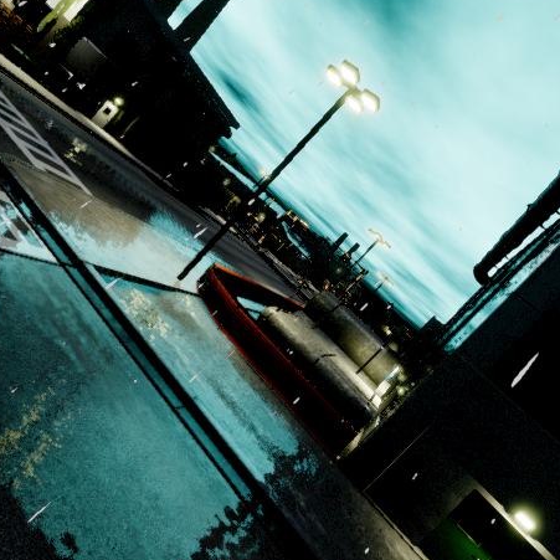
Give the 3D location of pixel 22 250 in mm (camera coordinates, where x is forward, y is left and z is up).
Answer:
(8898, 5719, 652)

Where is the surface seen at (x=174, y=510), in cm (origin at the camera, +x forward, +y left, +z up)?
(600, 160, -349)

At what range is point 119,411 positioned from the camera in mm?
6918

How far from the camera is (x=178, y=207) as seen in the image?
115ft

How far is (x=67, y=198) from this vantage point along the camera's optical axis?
13.3 meters

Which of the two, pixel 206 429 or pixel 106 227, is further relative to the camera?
pixel 106 227

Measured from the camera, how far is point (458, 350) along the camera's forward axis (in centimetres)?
1202

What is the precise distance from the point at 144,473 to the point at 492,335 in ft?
33.7

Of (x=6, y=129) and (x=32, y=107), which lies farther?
(x=32, y=107)

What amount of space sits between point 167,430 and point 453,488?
8.97 meters

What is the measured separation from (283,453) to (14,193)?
33.5 ft

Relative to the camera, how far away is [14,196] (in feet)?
35.0

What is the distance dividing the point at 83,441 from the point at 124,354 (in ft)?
9.57

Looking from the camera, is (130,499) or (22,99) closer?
(130,499)

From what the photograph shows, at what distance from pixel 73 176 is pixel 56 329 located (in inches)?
474

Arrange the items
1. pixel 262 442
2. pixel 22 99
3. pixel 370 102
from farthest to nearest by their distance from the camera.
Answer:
pixel 22 99 > pixel 370 102 > pixel 262 442

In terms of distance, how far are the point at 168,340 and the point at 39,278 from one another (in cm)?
389

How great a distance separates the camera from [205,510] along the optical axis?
6.51 m

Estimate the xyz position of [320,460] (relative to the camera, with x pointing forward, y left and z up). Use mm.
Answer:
(11887, -1224, -5412)

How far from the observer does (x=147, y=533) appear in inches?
209

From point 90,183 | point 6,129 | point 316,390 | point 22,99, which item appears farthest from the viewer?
point 22,99

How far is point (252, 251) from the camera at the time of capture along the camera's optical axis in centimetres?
5987

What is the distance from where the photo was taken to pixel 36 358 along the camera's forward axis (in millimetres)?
6445
